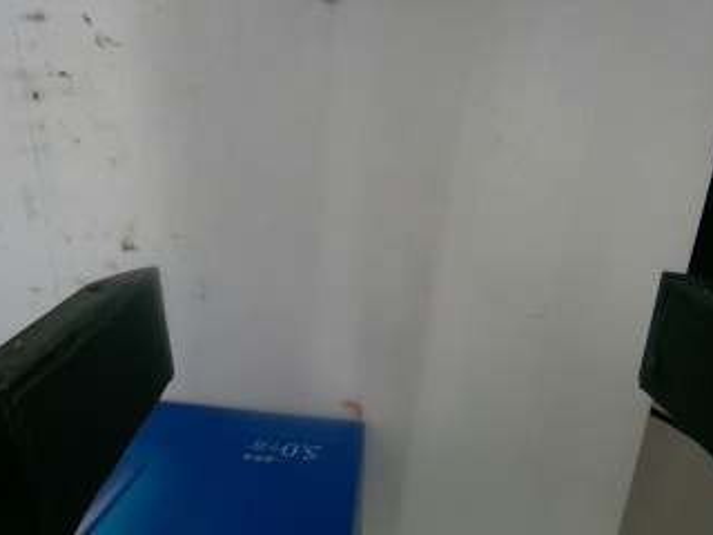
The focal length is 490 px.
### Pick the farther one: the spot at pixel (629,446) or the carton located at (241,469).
The spot at pixel (629,446)

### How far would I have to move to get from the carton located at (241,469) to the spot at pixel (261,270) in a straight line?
Approx. 8.8 centimeters

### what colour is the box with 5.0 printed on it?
Blue

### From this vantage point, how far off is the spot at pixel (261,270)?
Approx. 22.8 centimeters

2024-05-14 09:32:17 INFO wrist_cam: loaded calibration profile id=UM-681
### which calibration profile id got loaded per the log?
The loaded calibration profile id is UM-681.

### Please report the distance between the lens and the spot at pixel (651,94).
Approx. 19.4 centimeters

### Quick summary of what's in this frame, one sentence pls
A blue box with small pale print lies on a scuffed white surface, with dark gripper jaws at the left and right edges.

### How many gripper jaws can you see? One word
Two

